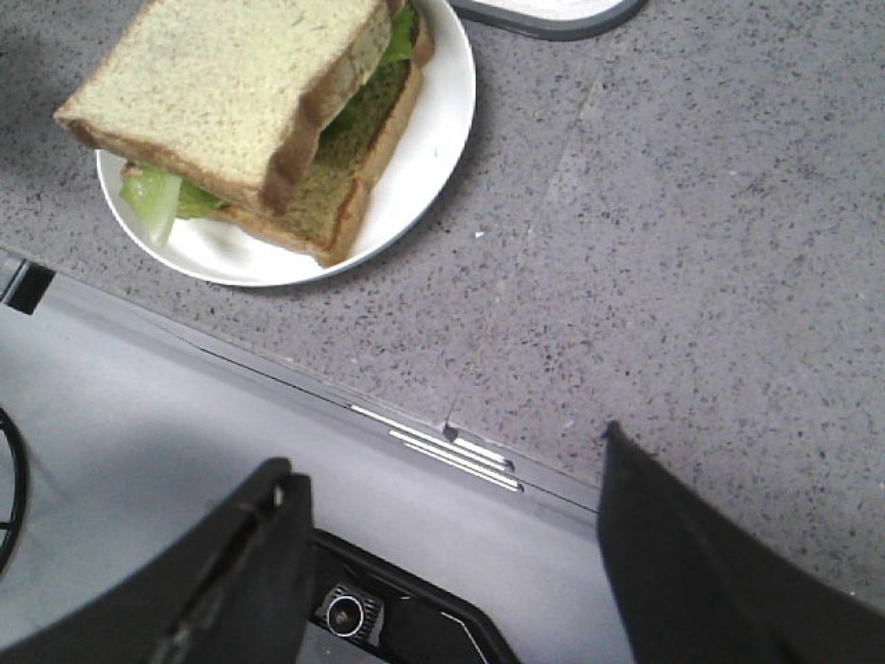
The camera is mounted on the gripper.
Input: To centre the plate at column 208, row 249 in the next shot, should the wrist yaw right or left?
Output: Left.
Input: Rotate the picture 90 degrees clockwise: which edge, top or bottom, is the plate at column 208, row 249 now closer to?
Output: Top.
